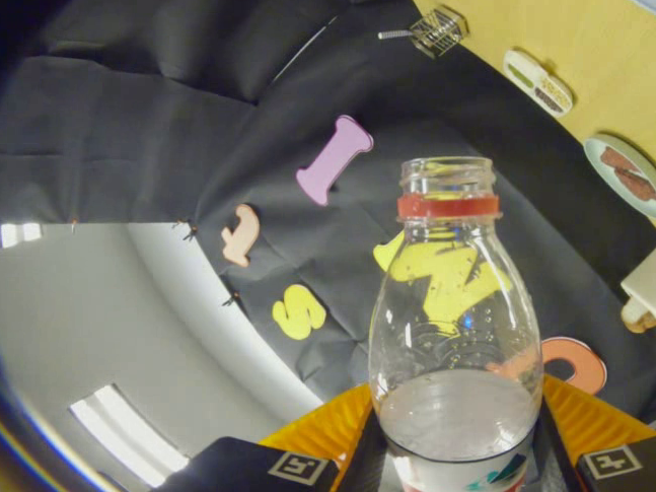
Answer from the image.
Operator: 6 in — is the bottle at (455, 344) closer than that to the camera? True or false?
Robot: true
Operator: Camera-to-surface at (523, 394) range?
Robot: about 3.2 in
Operator: Tell me if the surface at (338, 369) is beyond 30 in from the camera. True or false?
Robot: true
Operator: How far is the surface at (554, 454) from where the picture was taken?
Robot: about 2.4 in
